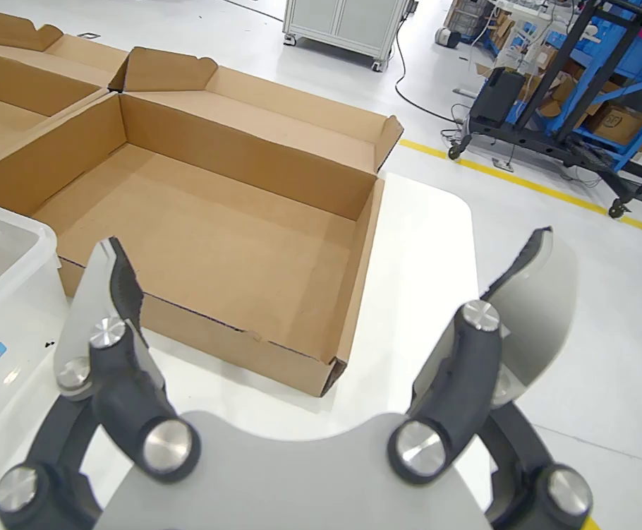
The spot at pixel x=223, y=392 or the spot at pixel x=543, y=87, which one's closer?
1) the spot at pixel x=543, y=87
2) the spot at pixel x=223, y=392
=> 2) the spot at pixel x=223, y=392
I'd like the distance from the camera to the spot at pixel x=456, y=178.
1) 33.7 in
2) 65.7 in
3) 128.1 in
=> 2) 65.7 in
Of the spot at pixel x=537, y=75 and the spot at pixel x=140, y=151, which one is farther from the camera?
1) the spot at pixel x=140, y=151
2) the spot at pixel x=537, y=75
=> 2) the spot at pixel x=537, y=75
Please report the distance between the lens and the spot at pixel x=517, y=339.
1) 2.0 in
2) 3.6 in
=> 2) 3.6 in
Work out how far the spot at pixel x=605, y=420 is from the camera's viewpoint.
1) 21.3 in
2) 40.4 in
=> 2) 40.4 in
